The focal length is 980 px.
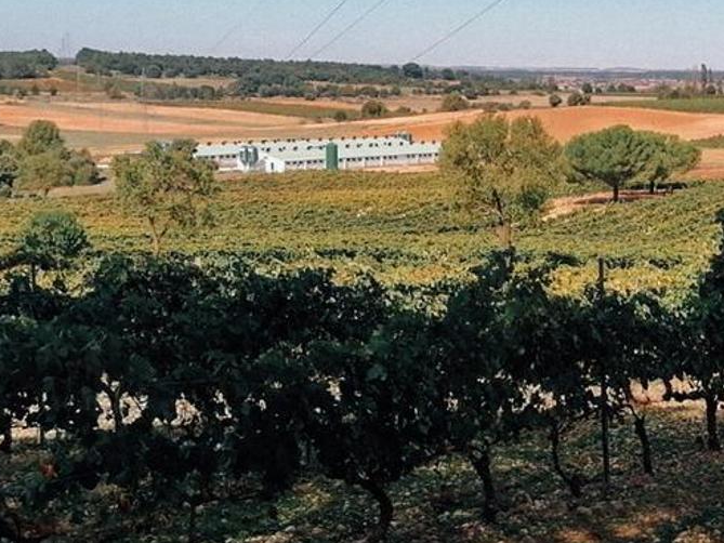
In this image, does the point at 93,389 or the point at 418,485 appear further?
the point at 418,485

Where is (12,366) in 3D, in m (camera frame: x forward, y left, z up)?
(7.60, 2.74, -0.74)

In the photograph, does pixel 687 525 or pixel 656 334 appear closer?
pixel 687 525

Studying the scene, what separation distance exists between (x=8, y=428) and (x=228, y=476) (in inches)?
81.1

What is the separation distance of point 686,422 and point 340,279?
2414cm

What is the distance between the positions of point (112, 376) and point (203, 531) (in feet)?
15.7

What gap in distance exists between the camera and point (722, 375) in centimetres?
1464

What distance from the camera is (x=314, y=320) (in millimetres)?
12686

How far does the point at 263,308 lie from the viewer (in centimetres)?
1251

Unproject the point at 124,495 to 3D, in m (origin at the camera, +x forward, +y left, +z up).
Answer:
(8.55, 2.09, -1.98)

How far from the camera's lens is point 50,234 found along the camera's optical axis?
147 feet

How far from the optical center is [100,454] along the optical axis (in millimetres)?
7857

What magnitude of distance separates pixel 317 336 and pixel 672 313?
6807 mm

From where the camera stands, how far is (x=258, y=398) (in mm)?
8728

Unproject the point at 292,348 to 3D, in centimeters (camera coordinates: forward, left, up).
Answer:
(1093, 77, -86)

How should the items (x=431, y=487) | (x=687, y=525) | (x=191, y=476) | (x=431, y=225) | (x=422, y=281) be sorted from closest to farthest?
(x=191, y=476) < (x=687, y=525) < (x=431, y=487) < (x=422, y=281) < (x=431, y=225)

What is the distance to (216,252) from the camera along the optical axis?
53.7 meters

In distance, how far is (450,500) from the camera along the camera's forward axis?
42.6ft

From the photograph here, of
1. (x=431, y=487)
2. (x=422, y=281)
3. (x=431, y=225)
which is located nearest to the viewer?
(x=431, y=487)

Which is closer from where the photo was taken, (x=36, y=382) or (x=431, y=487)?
(x=36, y=382)

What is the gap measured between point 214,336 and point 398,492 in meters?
4.20

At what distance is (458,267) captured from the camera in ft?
145

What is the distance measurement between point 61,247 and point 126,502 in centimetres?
3030
